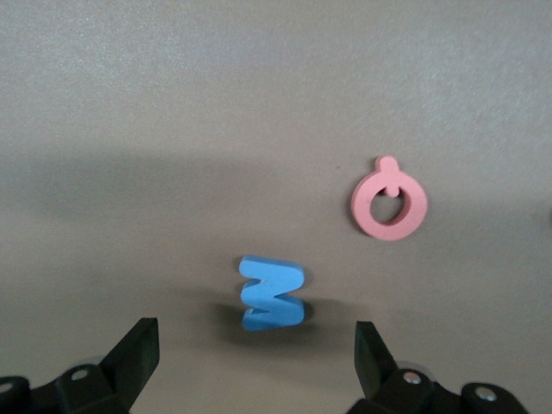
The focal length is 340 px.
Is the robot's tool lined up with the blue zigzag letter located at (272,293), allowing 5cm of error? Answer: Yep
